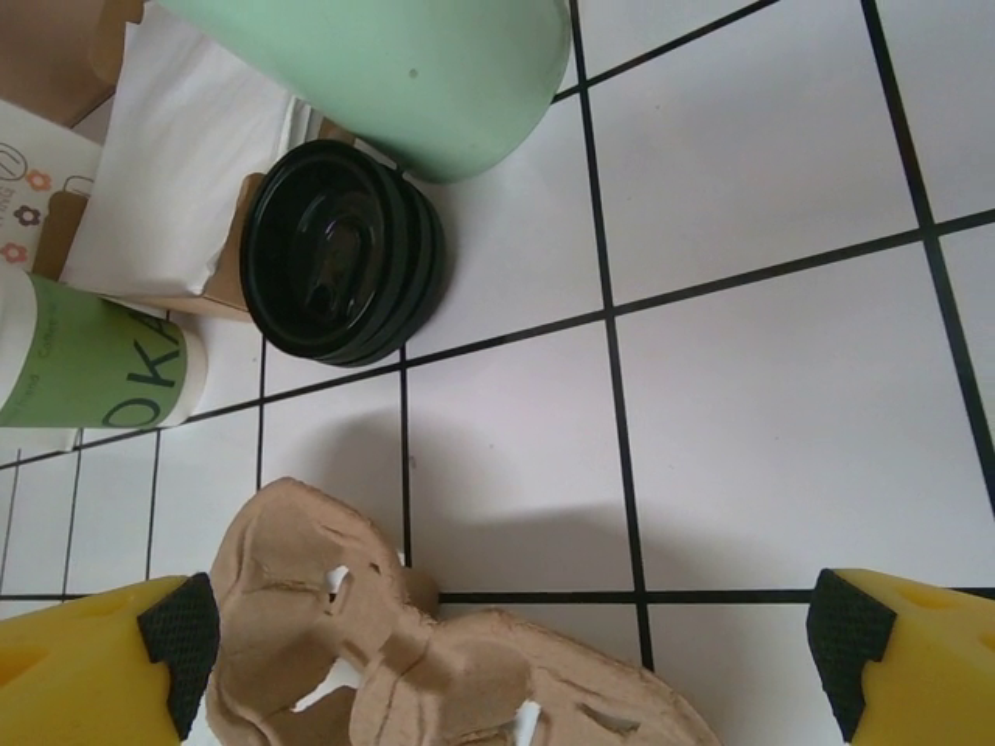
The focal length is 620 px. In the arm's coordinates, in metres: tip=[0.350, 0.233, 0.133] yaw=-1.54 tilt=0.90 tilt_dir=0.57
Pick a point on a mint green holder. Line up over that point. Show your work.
Mint green holder: at (443, 84)
Where the gripper would land: (721, 574)
Gap right in the picture ≈ -0.072 m
Gap up in the picture ≈ 0.182 m
Picture right, in the arm's axes = (cos(yaw), sin(yaw)) = (cos(-1.54), sin(-1.54)) = (0.031, -1.000)
Picture up, in the arm's axes = (-sin(yaw), cos(yaw)) = (1.000, 0.031)
Move = gap right × picture right + gap up × picture up = -0.072 × (0.031, -1.000) + 0.182 × (1.000, 0.031) = (0.180, 0.078) m
Goal = tip + move = (0.350, 0.233) + (0.180, 0.078) = (0.530, 0.311) m
Length of the move = √(0.180² + 0.078²) = 0.196 m
Lined up to begin with (within 0.02 m)? 0.196 ≥ 0.02, so no
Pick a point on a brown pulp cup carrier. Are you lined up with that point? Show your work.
Brown pulp cup carrier: at (443, 683)
Where the gripper would land: (721, 574)
Gap right in the picture ≈ -0.078 m
Gap up in the picture ≈ -0.032 m
Picture right, in the arm's axes = (cos(yaw), sin(yaw)) = (cos(-1.54), sin(-1.54)) = (0.031, -1.000)
Picture up, in the arm's axes = (-sin(yaw), cos(yaw)) = (1.000, 0.031)
Move = gap right × picture right + gap up × picture up = -0.078 × (0.031, -1.000) + (-0.032) × (1.000, 0.031) = (-0.034, 0.077) m
Goal = tip + move = (0.350, 0.233) + (-0.034, 0.077) = (0.316, 0.310) m
Length of the move = √((-0.034)² + 0.077²) = 0.084 m
Lined up (within 0.02 m)? 0.084 ≥ 0.02, so no
